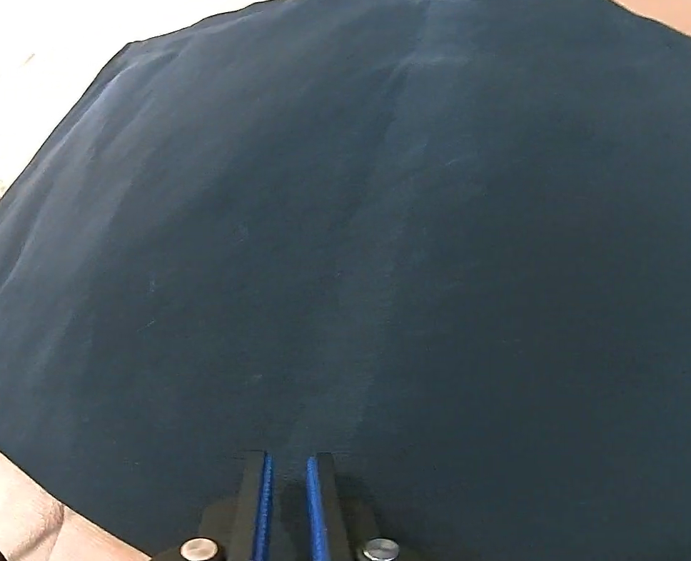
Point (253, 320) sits 14cm from the camera.
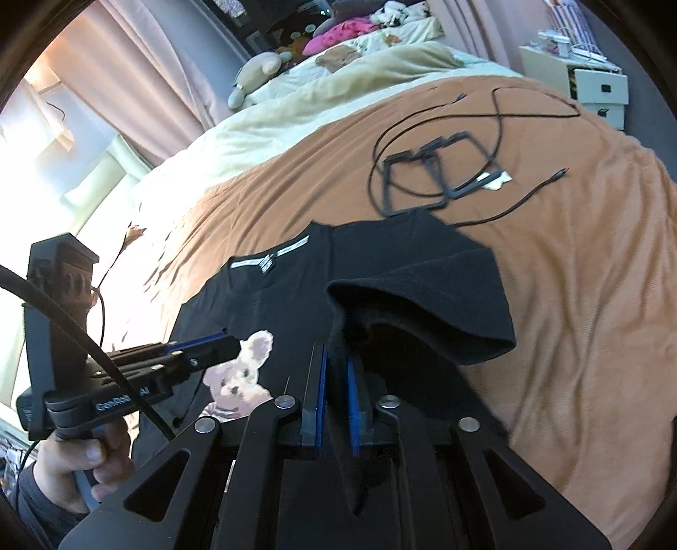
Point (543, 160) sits 24cm from the camera.
